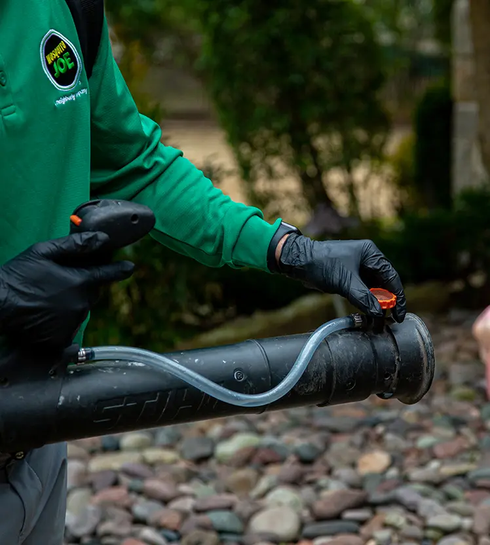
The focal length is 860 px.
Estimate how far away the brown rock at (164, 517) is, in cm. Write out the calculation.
Edge pixels: (150, 516), (182, 521)
True span ≈ 12.1 cm
Span in the image = √((182 − 150)² + (521 − 516)²) = 32 px
Depth = focal length × true span / span in the image = 860 × 12.1 / 32 = 325.2 cm
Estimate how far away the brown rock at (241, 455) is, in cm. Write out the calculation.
Edge pixels: (253, 446), (233, 466)
True span ≈ 11.8 cm
Span in the image = √((253 − 233)² + (466 − 446)²) = 28 px
Depth = focal length × true span / span in the image = 860 × 11.8 / 28 = 362.4 cm
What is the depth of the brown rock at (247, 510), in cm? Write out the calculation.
Edge pixels: (239, 517), (256, 502)
True span ≈ 8.5 cm
Span in the image = √((256 − 239)² + (517 − 502)²) = 23 px
Depth = focal length × true span / span in the image = 860 × 8.5 / 23 = 317.8 cm
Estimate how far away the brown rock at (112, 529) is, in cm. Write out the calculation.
Edge pixels: (97, 528), (131, 529)
True span ≈ 12.3 cm
Span in the image = √((131 − 97)² + (529 − 528)²) = 34 px
Depth = focal length × true span / span in the image = 860 × 12.3 / 34 = 311.1 cm
